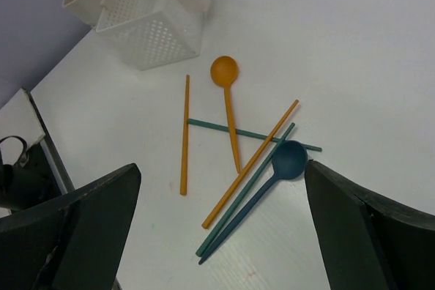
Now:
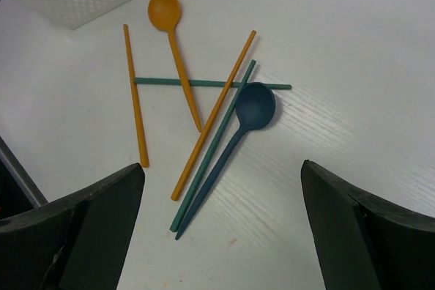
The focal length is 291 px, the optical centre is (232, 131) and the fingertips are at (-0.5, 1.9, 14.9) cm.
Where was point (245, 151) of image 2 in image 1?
[275, 196]
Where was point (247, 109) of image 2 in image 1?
[282, 161]
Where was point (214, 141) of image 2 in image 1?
[249, 183]
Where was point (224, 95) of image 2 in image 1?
[264, 146]
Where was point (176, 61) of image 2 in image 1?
[227, 112]
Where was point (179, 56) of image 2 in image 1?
[230, 108]
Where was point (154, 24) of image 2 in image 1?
[214, 79]
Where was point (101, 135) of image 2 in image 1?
[147, 160]
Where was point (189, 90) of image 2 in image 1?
[234, 137]
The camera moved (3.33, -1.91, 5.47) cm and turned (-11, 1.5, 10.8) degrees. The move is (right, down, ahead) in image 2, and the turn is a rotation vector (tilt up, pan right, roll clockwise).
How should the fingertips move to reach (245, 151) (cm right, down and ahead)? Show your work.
In image 1: (275, 196)
Lens distortion: small
With the camera's turn undone = (275, 196) rotated by (11, -1.5, -10.8) degrees = (272, 131)
Disparity in x = 272 - 245 = 27 px
Pixels from centre = 272 - 232 = 40 px
Depth = (focal length * move right - pixels from centre * move ahead) / disparity = (291 * 3.33 - 40 * 5.47) / 27 = (969.03 - 218.8) / 27 = 750.23 / 27 = 27.8 cm
Right of the camera = (x - centre x) * depth / focal length = (245 - 232) * 27.8 / 291 = 1.2 cm
Down from the camera = (y - centre y) * depth / focal length = (151 - 131) * 27.8 / 291 = 1.9 cm
From the fingertips = (right, down, depth) - fingertips = (1.2, 1.9, 27.8) - (-0.5, 1.9, 14.9) = (1.7, 0.0, 12.9) cm
If I closed now, would that point be between the fingertips? no
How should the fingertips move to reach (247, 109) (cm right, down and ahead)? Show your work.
In image 1: (282, 161)
Lens distortion: small
With the camera's turn undone = (282, 161) rotated by (11, -1.5, -10.8) degrees = (274, 96)
Disparity in x = 274 - 247 = 27 px
Pixels from centre = 274 - 232 = 42 px
Depth = (focal length * move right - pixels from centre * move ahead) / disparity = (291 * 3.33 - 42 * 5.47) / 27 = (969.03 - 229.74) / 27 = 739.29 / 27 = 27.4 cm
Right of the camera = (x - centre x) * depth / focal length = (247 - 232) * 27.4 / 291 = 1.4 cm
Down from the camera = (y - centre y) * depth / focal length = (109 - 131) * 27.4 / 291 = -2.1 cm
From the fingertips = (right, down, depth) - fingertips = (1.4, -2.1, 27.4) - (-0.5, 1.9, 14.9) = (1.9, -4.0, 12.5) cm
If I closed now, would that point be between the fingertips? no
